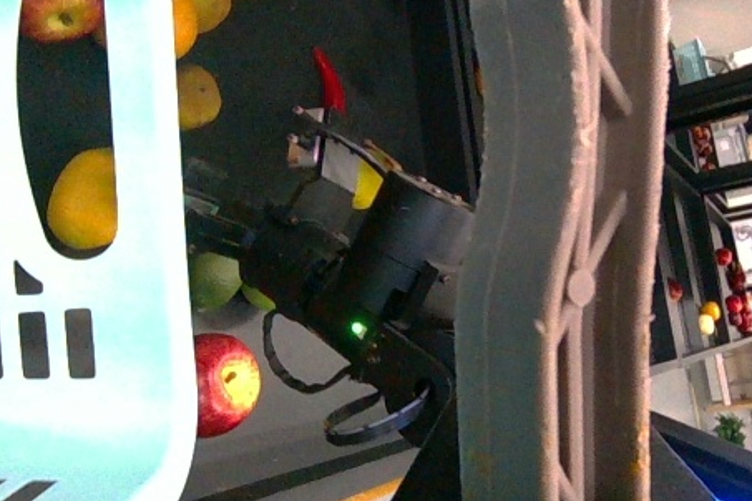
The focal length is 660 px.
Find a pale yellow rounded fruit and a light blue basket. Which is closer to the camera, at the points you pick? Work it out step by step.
Pale yellow rounded fruit: at (198, 88), depth ~ 56.8 cm
Light blue basket: at (62, 468), depth ~ 22.6 cm
Comparison: 22.6 < 56.8
Closer to the camera: light blue basket
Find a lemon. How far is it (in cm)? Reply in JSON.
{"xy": [83, 211], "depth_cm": 45.3}
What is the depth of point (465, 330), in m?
0.068
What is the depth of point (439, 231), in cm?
33.9
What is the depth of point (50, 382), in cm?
24.0
